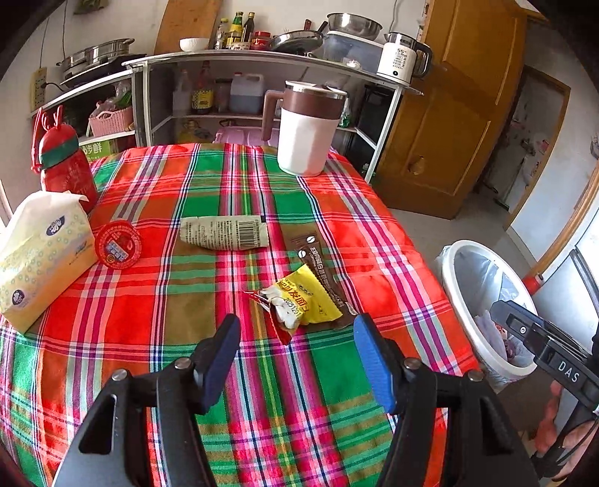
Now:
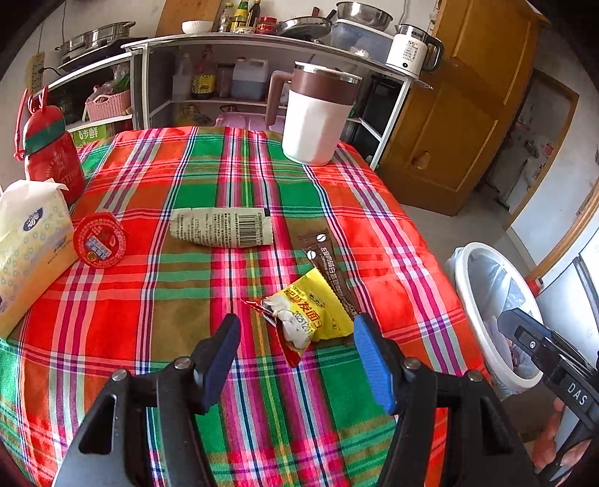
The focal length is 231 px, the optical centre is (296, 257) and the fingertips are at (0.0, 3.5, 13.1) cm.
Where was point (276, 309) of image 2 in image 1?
[270, 296]
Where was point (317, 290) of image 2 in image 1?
[306, 282]
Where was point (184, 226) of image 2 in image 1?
[192, 232]
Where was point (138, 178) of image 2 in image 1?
[147, 191]
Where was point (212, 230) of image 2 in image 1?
[216, 235]
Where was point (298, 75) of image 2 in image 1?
[289, 95]
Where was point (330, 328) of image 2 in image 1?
[317, 313]
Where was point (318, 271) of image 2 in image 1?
[307, 267]
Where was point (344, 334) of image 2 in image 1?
[331, 319]
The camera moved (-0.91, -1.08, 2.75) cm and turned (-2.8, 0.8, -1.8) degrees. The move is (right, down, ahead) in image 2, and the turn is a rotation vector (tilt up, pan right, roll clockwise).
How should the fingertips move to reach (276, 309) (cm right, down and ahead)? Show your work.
Same point in image 1: (270, 296)
Lens distortion: small
Corrected for the turn = (270, 296) rotated by (2.8, -0.8, 1.8) degrees = (266, 284)
Parallax in y = 284 - 309 = -25 px
Pixels from centre = 284 - 257 = 27 px
Depth = (focal length · move down - pixels from centre · move ahead) / parallax = (231 · (-1.08) - 27 · 2.75) / (-25) = (-249.48 - 74.25) / (-25) = -323.73 / (-25) = 12.9 cm
Right of the camera = (x - centre x) · depth / focal length = (276 - 296) · 12.9 / 231 = -1.1 cm
Down from the camera = (y - centre y) · depth / focal length = (309 - 257) · 12.9 / 231 = 2.9 cm
Offset = (right, down, depth) - fingertips = (-1.1, 2.9, 12.9) - (0.0, 3.5, 13.1) = (-1.1, -0.6, -0.2) cm
Is that point where the fingertips would close? yes
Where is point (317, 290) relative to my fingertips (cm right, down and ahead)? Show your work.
Same point in image 1: (306, 282)
Lens distortion: small
Corrected for the turn = (306, 282) rotated by (2.8, -0.8, 1.8) degrees = (302, 271)
Parallax in y = 271 - 290 = -19 px
Pixels from centre = 271 - 257 = 14 px
Depth = (focal length · move down - pixels from centre · move ahead) / parallax = (231 · (-1.08) - 14 · 2.75) / (-19) = (-249.48 - 38.5) / (-19) = -287.98 / (-19) = 15.2 cm
Right of the camera = (x - centre x) · depth / focal length = (317 - 296) · 15.2 / 231 = 1.4 cm
Down from the camera = (y - centre y) · depth / focal length = (290 - 257) · 15.2 / 231 = 2.2 cm
Offset = (right, down, depth) - fingertips = (1.4, 2.2, 15.2) - (0.0, 3.5, 13.1) = (1.4, -1.3, 2.1) cm
Is that point where the fingertips would close? no
